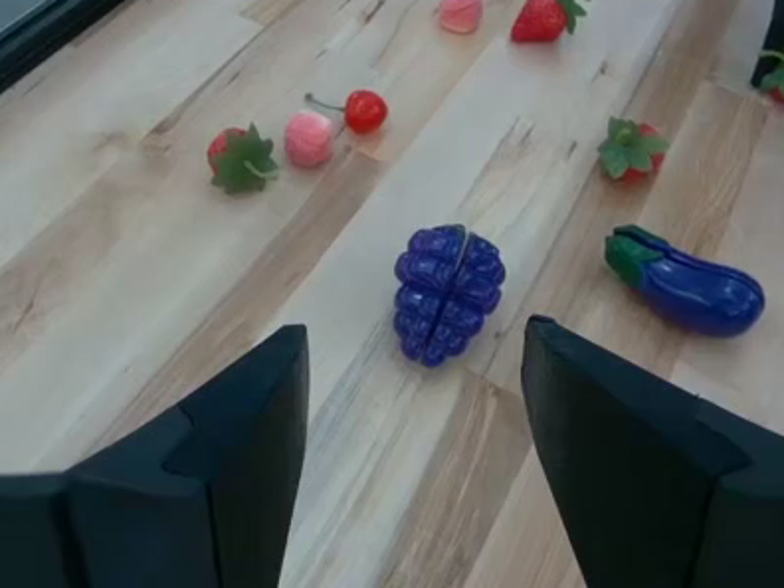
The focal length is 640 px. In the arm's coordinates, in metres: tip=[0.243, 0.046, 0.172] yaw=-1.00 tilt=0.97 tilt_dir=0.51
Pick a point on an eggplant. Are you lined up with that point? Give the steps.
Eggplant: pixel (695, 292)
Spot straight below the gripper: (343, 548)
Gap right in the image ≈ 0.161 m
Gap up in the image ≈ 0.105 m
Image right, in the arm's axes = (cos(yaw), sin(yaw)) = (cos(-1.00), sin(-1.00)) = (0.540, -0.841)
Image up, in the arm's axes = (-sin(yaw), cos(yaw)) = (0.841, 0.540)
Move = gap right × image right + gap up × image up = 0.161 × (0.540, -0.841) + 0.105 × (0.841, 0.540) = (0.175, -0.079) m
Goal = tip + move = (0.243, 0.046) + (0.175, -0.079) = (0.418, -0.033) m
Distance to move = √(0.175² + (-0.079)²) = 0.192 m
Lined up (within 0.02 m)? 0.192 ≥ 0.02, so no
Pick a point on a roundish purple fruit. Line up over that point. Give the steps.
Roundish purple fruit: pixel (450, 270)
Spot straight below the gripper: (343, 548)
Gap right in the image ≈ 0.042 m
Gap up in the image ≈ 0.104 m
Image right, in the arm's axes = (cos(yaw), sin(yaw)) = (cos(-1.00), sin(-1.00)) = (0.540, -0.841)
Image up, in the arm's axes = (-sin(yaw), cos(yaw)) = (0.841, 0.540)
Move = gap right × image right + gap up × image up = 0.042 × (0.540, -0.841) + 0.104 × (0.841, 0.540) = (0.110, 0.021) m
Goal = tip + move = (0.243, 0.046) + (0.110, 0.021) = (0.353, 0.067) m
Distance to move = √(0.110² + 0.021²) = 0.112 m
Lined up before moving (within 0.02 m)? 0.112 ≥ 0.02, so no
